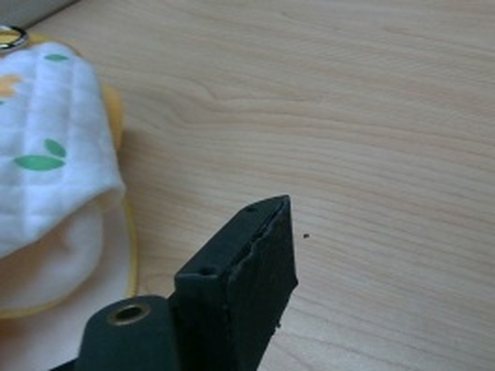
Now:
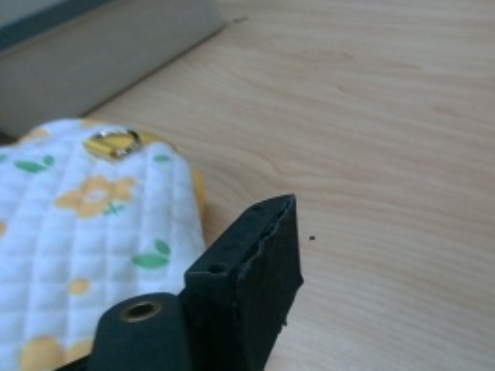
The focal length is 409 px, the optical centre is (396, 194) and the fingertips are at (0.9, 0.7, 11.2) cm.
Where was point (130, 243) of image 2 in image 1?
[11, 142]
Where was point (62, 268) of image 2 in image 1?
out of view
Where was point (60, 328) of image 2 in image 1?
out of view
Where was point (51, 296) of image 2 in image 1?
out of view
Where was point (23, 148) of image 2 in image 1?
out of view
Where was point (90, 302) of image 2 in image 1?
out of view
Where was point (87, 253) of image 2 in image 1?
out of view
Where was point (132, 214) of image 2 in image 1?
[14, 112]
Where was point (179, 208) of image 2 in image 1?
[79, 111]
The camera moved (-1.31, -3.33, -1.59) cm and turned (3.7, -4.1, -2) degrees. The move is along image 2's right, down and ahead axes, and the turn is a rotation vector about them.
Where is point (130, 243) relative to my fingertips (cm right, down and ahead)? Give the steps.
Match in image 1: (11, 142)
Lens distortion: small
Without the rotation = (11, 142) rotated by (-3.7, 4.1, 2) degrees = (67, 159)
Disparity in y = 159 - 243 = -84 px
Pixels from centre = 159 - 194 = -35 px
Depth = (focal length * move down - pixels from centre * move ahead) / disparity = (409 * (-3.33) - (-35) * (-1.59)) / (-84) = (-1361.97 - 55.65) / (-84) = -1417.62 / (-84) = 16.9 cm
Right of the camera = (x - centre x) * depth / focal length = (130 - 396) * 16.9 / 409 = -11.0 cm
Down from the camera = (y - centre y) * depth / focal length = (243 - 194) * 16.9 / 409 = 2.0 cm
From the fingertips = (right, down, depth) - fingertips = (-11.0, 2.0, 16.9) - (0.9, 0.7, 11.2) = (-11.9, 1.3, 5.7) cm
Would closing now pinch that exact spot? no
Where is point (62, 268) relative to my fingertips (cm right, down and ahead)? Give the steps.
Match in image 1: out of view, so can't triangulate
Estimated depth ~ 15.4 cm
Right of the camera = (x - centre x) * depth / focal length = (62 - 396) * 15.4 / 409 = -12.6 cm
Down from the camera = (y - centre y) * depth / focal length = (268 - 194) * 15.4 / 409 = 2.8 cm
From the fingertips = (right, down, depth) - fingertips = (-12.6, 2.8, 15.4) - (0.9, 0.7, 11.2) = (-13.5, 2.1, 4.2) cm
Would closing now pinch that exact spot? no
